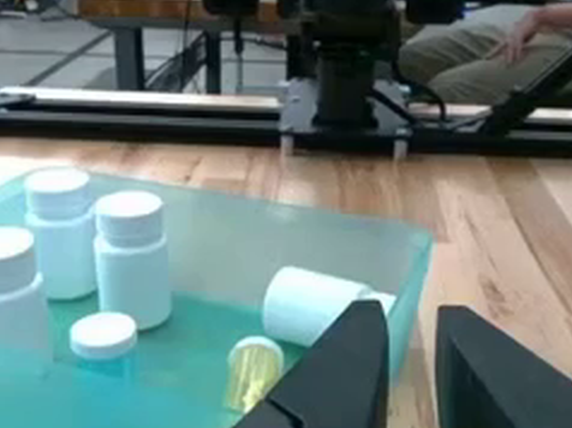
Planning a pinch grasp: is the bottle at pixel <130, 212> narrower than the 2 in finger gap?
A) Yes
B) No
A
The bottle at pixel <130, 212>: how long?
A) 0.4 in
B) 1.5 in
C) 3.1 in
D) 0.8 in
C
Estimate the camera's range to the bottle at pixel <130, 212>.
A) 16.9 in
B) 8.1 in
A
